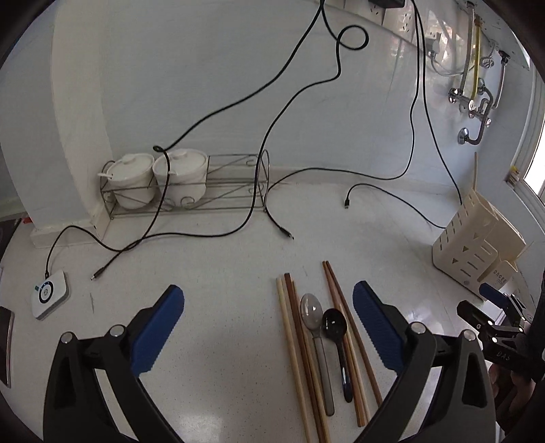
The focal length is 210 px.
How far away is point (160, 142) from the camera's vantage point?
0.352 meters

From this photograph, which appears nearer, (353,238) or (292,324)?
(292,324)

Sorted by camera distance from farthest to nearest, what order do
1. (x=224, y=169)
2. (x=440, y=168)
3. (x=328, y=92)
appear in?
(x=440, y=168) → (x=224, y=169) → (x=328, y=92)

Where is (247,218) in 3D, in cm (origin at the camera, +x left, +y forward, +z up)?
(3.8, 36.0, 1.7)

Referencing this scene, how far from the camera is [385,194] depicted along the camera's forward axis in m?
0.496

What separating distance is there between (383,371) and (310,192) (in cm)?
37.5

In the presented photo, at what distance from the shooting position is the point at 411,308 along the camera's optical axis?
0.265 meters

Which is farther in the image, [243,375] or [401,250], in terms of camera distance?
[401,250]

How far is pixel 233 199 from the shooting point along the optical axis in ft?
1.315

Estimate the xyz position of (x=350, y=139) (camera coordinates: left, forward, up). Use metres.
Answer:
(-0.182, 0.416, 0.200)

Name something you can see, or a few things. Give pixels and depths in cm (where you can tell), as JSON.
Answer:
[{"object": "grey spoon", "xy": [312, 312], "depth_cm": 24.6}, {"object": "wire rack", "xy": [187, 200]}, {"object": "black spoon", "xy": [335, 325], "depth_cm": 23.3}]

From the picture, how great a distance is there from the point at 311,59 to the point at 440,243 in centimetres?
44.1

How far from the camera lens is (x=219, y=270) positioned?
0.947ft

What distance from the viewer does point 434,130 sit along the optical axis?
15.80 inches

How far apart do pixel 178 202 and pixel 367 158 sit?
43.5cm

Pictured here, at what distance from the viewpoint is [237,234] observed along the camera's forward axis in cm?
34.0

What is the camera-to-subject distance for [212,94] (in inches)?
12.11

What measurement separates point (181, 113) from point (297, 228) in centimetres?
30.4
